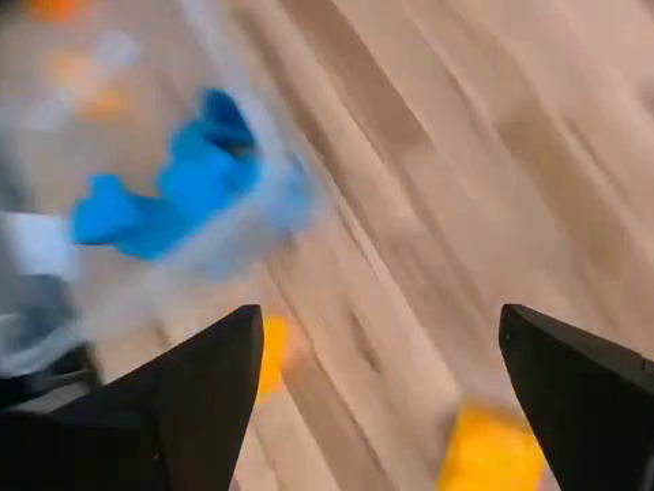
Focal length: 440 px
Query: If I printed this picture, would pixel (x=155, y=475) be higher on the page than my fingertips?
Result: No.
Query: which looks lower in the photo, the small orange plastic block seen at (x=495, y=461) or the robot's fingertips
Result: The small orange plastic block seen at (x=495, y=461).
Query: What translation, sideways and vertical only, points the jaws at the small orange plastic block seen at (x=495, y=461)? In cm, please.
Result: Right: 9.4 centimetres and down: 19.2 centimetres.
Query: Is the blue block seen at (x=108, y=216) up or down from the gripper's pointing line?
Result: Down.
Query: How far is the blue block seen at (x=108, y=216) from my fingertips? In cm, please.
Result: 35.1 centimetres.
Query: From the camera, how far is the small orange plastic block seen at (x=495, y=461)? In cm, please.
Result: 30.6 centimetres.
